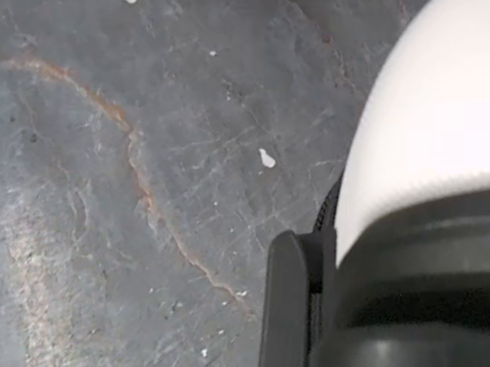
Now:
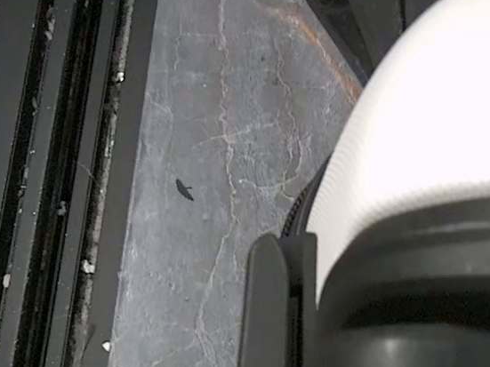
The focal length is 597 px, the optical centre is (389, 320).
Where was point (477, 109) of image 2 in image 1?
moved
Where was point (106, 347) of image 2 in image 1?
out of view
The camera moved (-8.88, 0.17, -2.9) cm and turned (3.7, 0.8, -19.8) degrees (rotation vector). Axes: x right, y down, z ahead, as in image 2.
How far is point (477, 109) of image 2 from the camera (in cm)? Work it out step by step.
Same point in image 1: it moved, so can't triangulate
Depth: about 8.5 cm
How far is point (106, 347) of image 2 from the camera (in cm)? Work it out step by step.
Same point in image 1: out of view, so can't triangulate
Depth: about 31.6 cm
